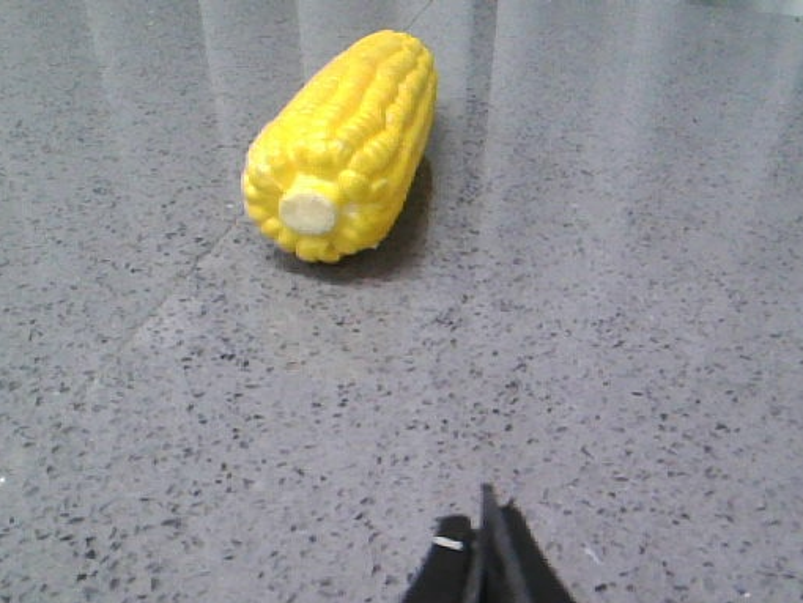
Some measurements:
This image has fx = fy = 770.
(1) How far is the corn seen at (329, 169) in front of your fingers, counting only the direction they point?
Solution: 13.7 centimetres
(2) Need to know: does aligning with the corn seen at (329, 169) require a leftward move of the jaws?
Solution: yes
